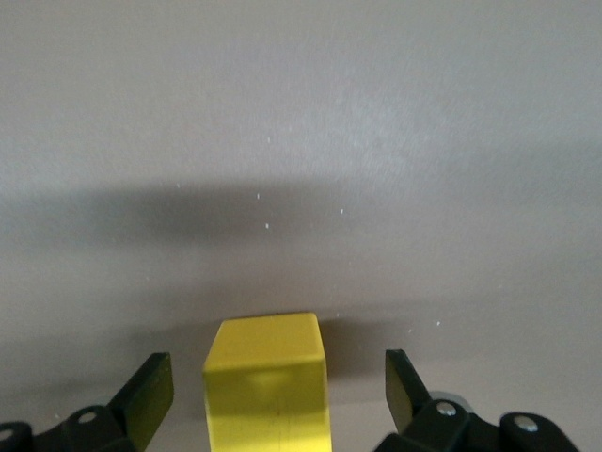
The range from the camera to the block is 0.142 m.
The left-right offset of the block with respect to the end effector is 0.003 m to the left.
